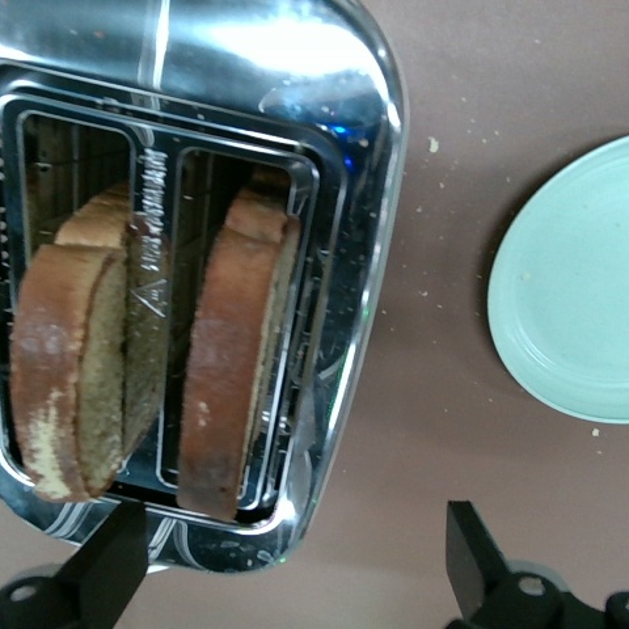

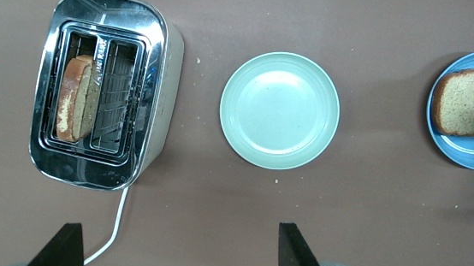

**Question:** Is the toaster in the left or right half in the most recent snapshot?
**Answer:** Left.

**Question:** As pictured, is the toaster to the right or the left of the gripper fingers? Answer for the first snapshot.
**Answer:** Left.

